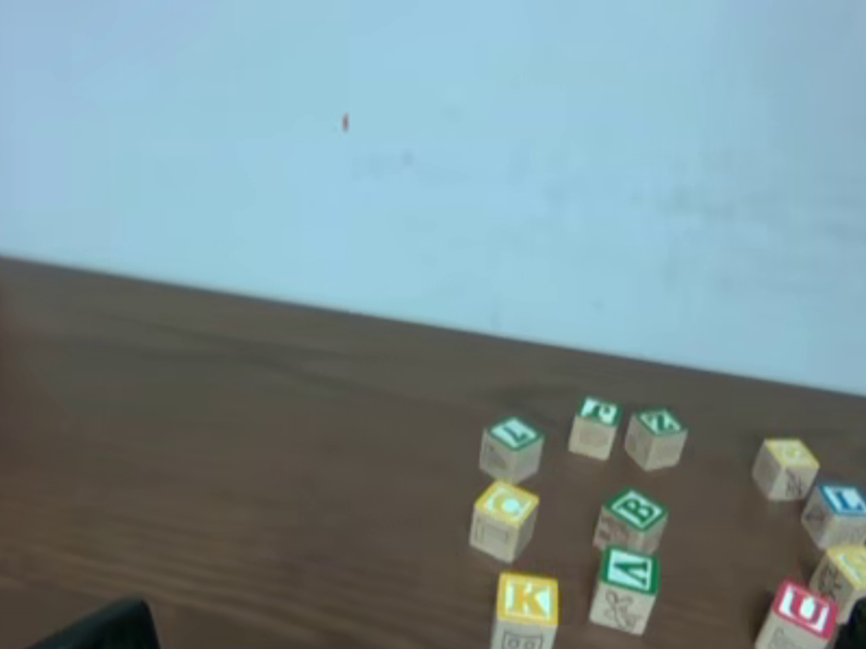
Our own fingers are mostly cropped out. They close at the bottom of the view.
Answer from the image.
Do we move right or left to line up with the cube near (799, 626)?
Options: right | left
right
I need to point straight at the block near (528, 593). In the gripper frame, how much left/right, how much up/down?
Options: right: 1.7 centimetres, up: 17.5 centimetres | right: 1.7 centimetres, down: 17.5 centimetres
right: 1.7 centimetres, down: 17.5 centimetres
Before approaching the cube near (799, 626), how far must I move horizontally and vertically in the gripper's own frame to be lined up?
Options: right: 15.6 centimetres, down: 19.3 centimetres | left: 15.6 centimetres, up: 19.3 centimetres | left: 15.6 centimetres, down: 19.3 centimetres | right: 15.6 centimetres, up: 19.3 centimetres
right: 15.6 centimetres, down: 19.3 centimetres
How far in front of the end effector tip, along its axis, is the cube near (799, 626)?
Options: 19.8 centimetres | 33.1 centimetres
19.8 centimetres
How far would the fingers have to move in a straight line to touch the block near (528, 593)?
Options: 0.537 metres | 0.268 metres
0.268 metres
